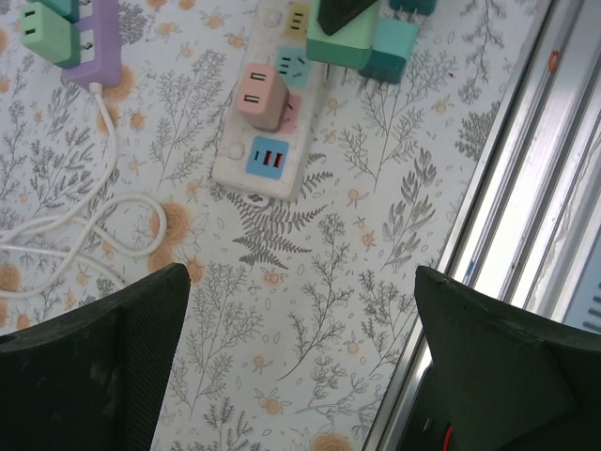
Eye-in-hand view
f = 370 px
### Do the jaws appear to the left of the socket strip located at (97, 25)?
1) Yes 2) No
2)

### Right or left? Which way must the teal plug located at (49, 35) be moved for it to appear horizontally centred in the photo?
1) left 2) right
2)

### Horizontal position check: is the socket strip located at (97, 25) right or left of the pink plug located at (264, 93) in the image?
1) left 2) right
1)

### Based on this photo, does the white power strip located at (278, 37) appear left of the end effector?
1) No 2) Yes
2)

